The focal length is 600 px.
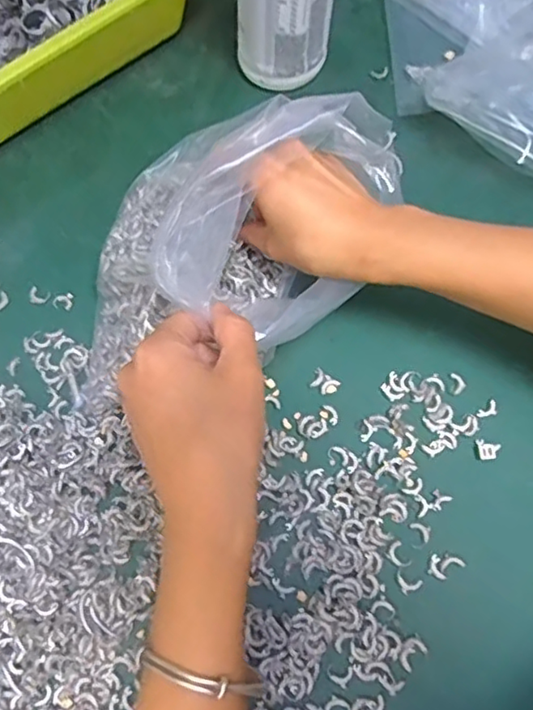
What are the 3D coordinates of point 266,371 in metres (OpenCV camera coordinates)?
(-0.001, 0.013, 0.395)

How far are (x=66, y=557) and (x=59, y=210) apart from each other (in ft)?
0.829

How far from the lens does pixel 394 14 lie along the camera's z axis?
1.702ft

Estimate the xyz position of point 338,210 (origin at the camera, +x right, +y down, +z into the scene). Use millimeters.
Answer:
(38, -76, 346)

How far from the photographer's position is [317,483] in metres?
0.365

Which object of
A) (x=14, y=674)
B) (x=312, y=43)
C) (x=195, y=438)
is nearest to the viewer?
(x=195, y=438)

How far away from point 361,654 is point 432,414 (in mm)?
151

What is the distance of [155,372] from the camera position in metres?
0.261

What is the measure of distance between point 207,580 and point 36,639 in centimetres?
15.0

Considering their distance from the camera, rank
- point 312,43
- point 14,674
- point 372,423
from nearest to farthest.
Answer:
point 14,674 → point 372,423 → point 312,43

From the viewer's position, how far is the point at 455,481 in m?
0.368

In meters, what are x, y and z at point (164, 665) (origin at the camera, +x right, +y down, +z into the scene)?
(-0.043, 0.133, 0.237)

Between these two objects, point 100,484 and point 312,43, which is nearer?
point 100,484

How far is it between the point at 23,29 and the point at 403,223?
346mm

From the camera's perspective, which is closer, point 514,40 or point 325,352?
point 325,352

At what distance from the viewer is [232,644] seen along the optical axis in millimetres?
240

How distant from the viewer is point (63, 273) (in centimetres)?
42.2

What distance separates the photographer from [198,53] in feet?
1.658

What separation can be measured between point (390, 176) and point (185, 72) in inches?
8.65

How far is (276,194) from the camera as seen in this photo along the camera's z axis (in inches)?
13.75

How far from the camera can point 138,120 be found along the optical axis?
1.570 ft

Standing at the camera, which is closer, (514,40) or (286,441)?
(286,441)

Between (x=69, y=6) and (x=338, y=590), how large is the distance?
0.476 meters
